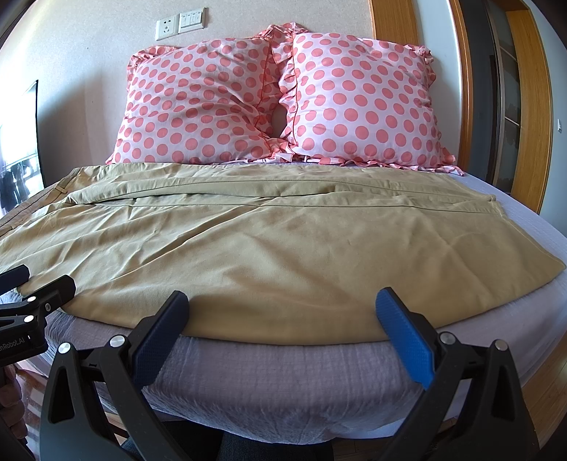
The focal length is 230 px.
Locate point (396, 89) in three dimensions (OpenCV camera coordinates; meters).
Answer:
(0.254, -0.315, 0.384)

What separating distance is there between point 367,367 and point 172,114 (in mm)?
561

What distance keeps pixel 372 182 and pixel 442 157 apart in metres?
0.357

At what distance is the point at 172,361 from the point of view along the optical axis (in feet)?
0.268

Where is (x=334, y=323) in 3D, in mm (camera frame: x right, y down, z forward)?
(25, 46, 103)

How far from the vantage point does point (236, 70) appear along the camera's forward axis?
43.8cm

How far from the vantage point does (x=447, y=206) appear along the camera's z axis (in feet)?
0.751

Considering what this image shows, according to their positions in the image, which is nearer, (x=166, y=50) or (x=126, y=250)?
(x=126, y=250)

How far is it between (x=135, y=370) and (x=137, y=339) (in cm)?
1.4

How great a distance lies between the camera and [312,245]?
6.57 inches

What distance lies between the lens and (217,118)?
0.452m

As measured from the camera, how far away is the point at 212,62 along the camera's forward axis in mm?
424

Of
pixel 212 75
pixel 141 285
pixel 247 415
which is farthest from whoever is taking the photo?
pixel 212 75

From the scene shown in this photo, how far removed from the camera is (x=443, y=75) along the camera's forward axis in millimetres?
473

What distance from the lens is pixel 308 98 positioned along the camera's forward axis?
1.410 feet

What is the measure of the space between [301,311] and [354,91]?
449 millimetres

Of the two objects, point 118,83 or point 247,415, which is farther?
point 118,83

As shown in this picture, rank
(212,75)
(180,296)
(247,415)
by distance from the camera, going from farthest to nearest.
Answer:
(212,75), (180,296), (247,415)

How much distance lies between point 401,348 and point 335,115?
436 millimetres

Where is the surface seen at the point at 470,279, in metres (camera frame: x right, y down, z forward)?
(0.133, 0.036, 0.116)

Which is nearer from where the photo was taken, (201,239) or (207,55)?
(201,239)

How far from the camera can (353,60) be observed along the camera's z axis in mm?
377

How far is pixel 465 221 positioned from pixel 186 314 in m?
0.278
